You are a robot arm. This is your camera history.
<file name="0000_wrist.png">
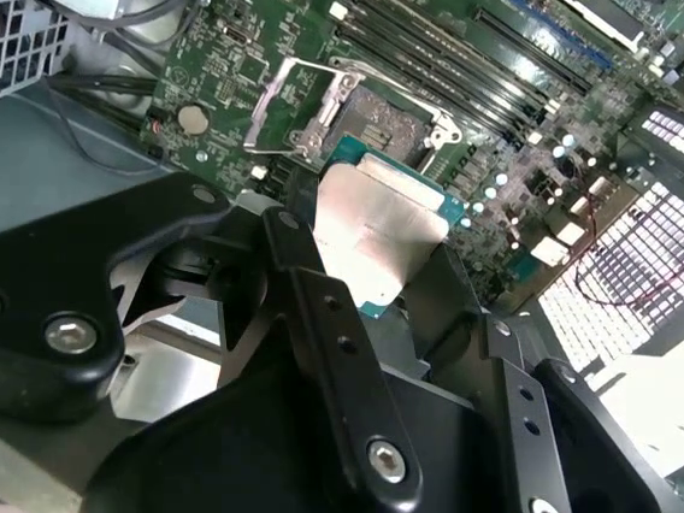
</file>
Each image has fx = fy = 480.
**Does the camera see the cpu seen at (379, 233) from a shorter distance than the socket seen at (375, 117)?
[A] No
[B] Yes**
[B] Yes

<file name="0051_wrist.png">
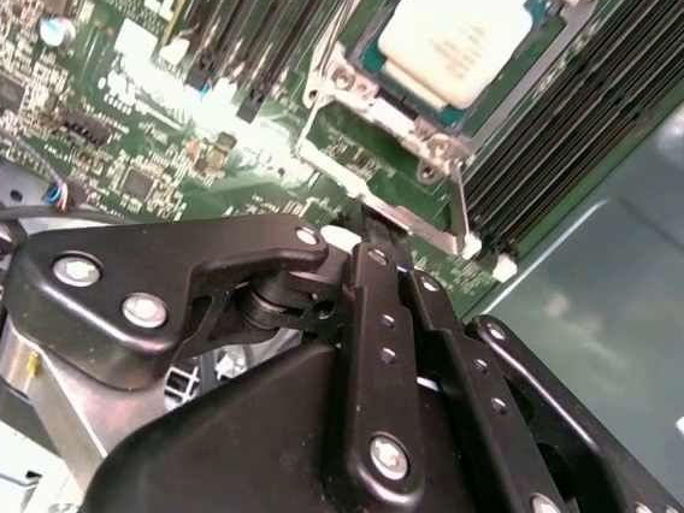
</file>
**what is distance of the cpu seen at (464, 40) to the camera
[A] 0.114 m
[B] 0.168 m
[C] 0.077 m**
[B] 0.168 m

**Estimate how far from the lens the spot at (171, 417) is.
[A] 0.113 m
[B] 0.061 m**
[B] 0.061 m

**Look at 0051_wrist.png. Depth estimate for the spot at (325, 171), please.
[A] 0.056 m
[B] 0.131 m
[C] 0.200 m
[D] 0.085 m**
[C] 0.200 m

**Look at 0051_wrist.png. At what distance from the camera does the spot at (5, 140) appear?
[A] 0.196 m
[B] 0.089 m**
[A] 0.196 m

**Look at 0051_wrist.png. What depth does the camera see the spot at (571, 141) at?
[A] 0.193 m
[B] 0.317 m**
[A] 0.193 m

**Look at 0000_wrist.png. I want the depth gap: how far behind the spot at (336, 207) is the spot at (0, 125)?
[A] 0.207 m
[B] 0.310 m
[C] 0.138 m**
[C] 0.138 m

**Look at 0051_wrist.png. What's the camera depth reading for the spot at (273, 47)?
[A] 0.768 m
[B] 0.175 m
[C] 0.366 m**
[B] 0.175 m

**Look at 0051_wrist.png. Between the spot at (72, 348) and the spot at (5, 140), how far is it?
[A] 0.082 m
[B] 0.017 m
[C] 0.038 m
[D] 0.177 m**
[D] 0.177 m

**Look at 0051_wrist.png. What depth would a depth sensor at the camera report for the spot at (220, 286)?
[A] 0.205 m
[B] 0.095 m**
[B] 0.095 m

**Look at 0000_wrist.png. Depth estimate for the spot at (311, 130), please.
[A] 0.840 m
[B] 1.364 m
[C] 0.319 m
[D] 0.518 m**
[C] 0.319 m

